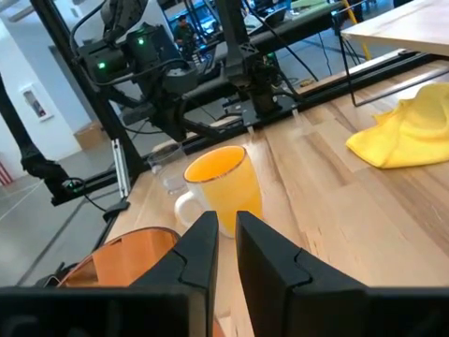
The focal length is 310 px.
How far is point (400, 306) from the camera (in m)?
0.036
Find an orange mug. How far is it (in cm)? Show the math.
Position in the image: (223, 187)
Opposite edges: (189, 191), (259, 191)
Size in the image = 259 - 189 = 70 px
Real size ≈ 8.8 cm
Depth = focal length × real size / size in the image = 310 × 8.8 / 70 = 39.0 cm
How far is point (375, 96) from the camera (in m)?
0.609
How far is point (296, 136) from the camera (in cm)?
60.2
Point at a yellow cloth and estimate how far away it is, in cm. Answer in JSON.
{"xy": [428, 131], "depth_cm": 39.8}
